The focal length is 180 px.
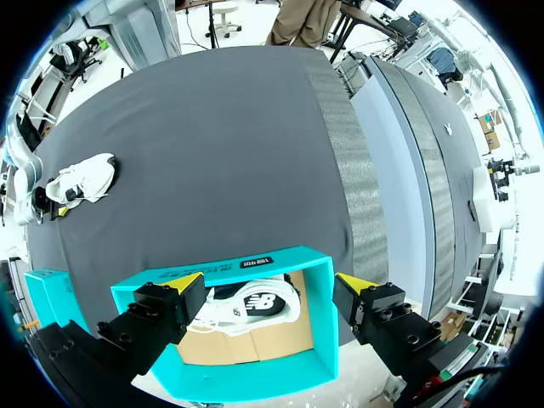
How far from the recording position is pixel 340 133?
427mm

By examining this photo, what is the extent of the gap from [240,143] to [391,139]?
2.197 feet

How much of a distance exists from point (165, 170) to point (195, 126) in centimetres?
12.7

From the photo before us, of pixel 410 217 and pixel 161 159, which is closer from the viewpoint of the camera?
pixel 161 159

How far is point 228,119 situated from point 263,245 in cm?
30.3

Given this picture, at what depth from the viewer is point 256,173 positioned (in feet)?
1.257

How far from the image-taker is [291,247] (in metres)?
0.378

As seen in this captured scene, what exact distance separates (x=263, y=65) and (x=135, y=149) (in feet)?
1.418

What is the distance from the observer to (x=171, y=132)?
362 mm

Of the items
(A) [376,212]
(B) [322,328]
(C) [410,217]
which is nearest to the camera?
(B) [322,328]

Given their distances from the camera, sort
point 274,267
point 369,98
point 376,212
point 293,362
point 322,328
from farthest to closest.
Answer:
point 369,98
point 376,212
point 293,362
point 322,328
point 274,267

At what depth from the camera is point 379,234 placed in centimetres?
42.0

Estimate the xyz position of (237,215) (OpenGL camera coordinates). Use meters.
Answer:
(-0.068, -0.015, -0.369)

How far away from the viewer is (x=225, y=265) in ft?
0.996

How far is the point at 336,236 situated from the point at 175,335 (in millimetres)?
389

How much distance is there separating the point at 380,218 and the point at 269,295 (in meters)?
0.350

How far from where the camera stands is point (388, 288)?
70mm

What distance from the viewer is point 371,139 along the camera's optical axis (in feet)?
2.478

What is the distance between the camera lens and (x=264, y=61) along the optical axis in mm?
420

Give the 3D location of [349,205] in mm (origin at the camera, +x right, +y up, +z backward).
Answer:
(194, 8, -410)

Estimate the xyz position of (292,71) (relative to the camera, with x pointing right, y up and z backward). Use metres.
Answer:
(0.068, 0.417, -0.429)

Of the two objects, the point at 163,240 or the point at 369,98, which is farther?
the point at 369,98

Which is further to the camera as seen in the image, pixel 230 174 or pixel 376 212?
pixel 376 212
